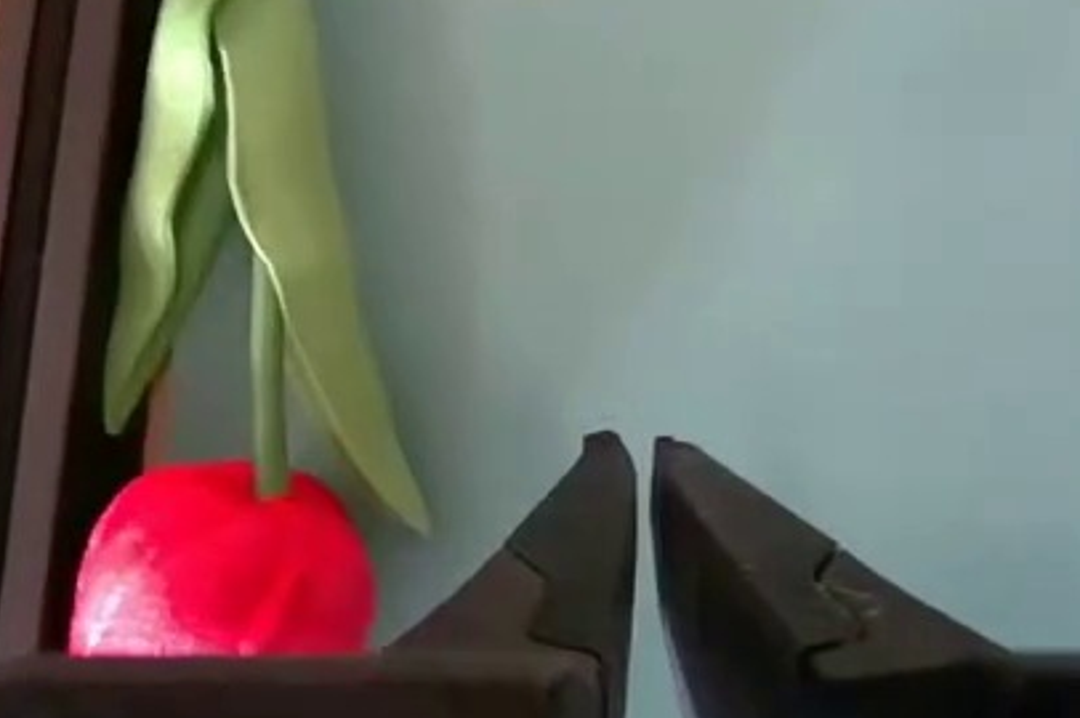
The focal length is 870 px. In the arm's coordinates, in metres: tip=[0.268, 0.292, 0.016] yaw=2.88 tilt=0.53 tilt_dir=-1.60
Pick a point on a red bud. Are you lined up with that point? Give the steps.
Red bud: pixel (307, 597)
Going straight down, the gripper lands at: (651, 473)
Gap right in the image ≈ -0.041 m
Gap up in the image ≈ -0.015 m
Image right, in the arm's axes = (cos(yaw), sin(yaw)) = (cos(2.88), sin(2.88)) = (-0.966, 0.259)
Image up, in the arm's axes = (-sin(yaw), cos(yaw)) = (-0.259, -0.966)
Move = gap right × image right + gap up × image up = -0.041 × (-0.966, 0.259) + (-0.015) × (-0.259, -0.966) = (0.043, 0.004) m
Target = tip + move = (0.268, 0.292) + (0.043, 0.004) = (0.311, 0.296) m
Distance to move = √(0.043² + 0.004²) = 0.043 m
Lined up (within 0.02 m)? 0.043 ≥ 0.02, so no
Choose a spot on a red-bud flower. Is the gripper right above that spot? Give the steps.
Red-bud flower: pixel (216, 562)
Going straight down, the gripper lands at: (651, 473)
Gap right in the image ≈ -0.051 m
Gap up in the image ≈ -0.011 m
Image right, in the arm's axes = (cos(yaw), sin(yaw)) = (cos(2.88), sin(2.88)) = (-0.966, 0.259)
Image up, in the arm's axes = (-sin(yaw), cos(yaw)) = (-0.259, -0.966)
Move = gap right × image right + gap up × image up = -0.051 × (-0.966, 0.259) + (-0.011) × (-0.259, -0.966) = (0.052, -0.003) m
Target = tip + move = (0.268, 0.292) + (0.052, -0.003) = (0.320, 0.289) m
Distance to move = √(0.052² + (-0.003)²) = 0.052 m
Lined up (within 0.02 m)? 0.052 ≥ 0.02, so no
